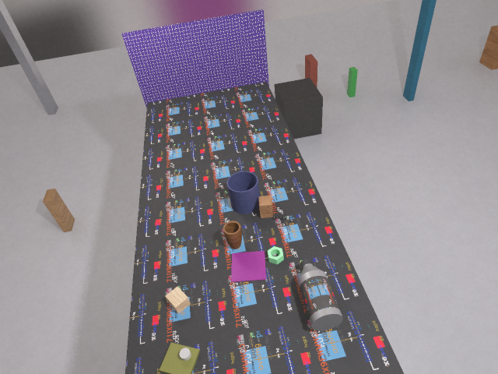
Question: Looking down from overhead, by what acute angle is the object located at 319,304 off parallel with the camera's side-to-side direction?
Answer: 80°

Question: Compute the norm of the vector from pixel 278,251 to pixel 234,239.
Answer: 121 mm

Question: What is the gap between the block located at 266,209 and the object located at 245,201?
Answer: 7 mm

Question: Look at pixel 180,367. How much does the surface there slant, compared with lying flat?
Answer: 0°

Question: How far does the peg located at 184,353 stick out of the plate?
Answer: 12 mm

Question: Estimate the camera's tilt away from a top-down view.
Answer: 48°

